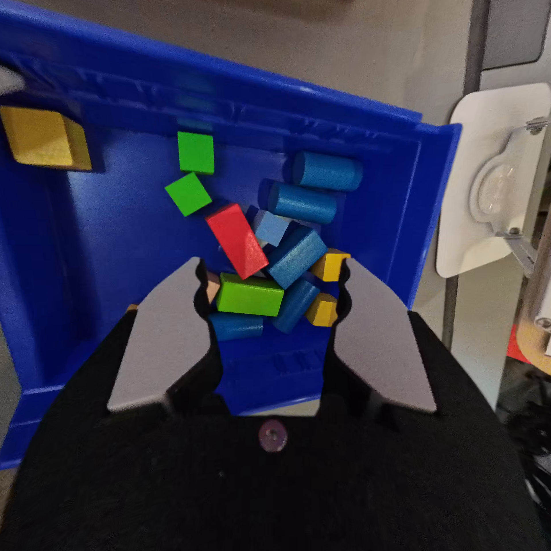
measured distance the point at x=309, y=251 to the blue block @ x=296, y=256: 0.014 metres
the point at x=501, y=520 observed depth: 0.042 metres
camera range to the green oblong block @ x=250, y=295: 0.221 metres
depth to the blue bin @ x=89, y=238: 0.192 metres
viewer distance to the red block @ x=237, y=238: 0.199 metres
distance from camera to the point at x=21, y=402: 0.161 metres
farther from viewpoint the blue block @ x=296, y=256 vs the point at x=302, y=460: The blue block @ x=296, y=256
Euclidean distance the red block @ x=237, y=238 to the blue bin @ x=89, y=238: 0.122 metres
